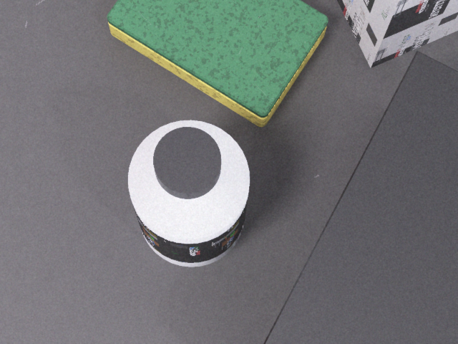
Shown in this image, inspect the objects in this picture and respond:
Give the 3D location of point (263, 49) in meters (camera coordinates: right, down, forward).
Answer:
(0.019, -0.066, 0.645)

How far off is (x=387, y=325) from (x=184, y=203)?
107 mm

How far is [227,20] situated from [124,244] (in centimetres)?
13.3

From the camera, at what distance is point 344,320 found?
54.2 centimetres

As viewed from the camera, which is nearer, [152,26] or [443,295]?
[443,295]

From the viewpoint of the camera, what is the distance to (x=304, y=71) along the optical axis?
26.39 inches

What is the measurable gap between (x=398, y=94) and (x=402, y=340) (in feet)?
0.38

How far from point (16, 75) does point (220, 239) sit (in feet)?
0.54

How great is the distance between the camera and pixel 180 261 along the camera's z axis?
628mm

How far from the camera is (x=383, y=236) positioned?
55.1 centimetres

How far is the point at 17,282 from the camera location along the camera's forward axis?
642 millimetres

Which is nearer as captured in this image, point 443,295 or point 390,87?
point 443,295

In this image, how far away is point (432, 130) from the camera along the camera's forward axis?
0.56 meters

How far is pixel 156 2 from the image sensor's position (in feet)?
2.13

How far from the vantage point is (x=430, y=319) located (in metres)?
0.54

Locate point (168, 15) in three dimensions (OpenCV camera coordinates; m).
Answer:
(-0.033, -0.084, 0.649)

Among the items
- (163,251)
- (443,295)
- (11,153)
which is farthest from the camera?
(11,153)
